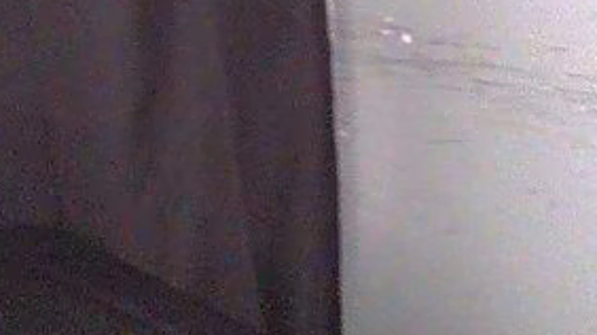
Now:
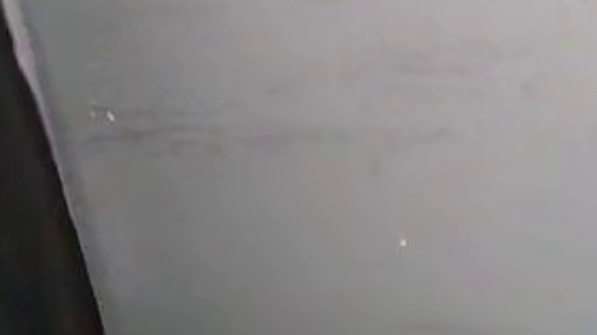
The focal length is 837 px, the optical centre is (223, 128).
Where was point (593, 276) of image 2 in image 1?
out of view
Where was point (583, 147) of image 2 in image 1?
out of view
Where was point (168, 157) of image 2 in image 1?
[463, 94]
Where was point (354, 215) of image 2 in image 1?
out of view
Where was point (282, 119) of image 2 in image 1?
out of view
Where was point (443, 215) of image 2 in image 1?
out of view
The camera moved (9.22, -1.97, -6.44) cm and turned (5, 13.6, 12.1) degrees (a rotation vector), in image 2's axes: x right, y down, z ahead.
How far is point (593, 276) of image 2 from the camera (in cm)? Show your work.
In image 1: out of view, so can't triangulate
Depth: about 69.5 cm
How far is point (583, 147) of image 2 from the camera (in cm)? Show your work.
In image 1: out of view, so can't triangulate
Depth: about 66.8 cm
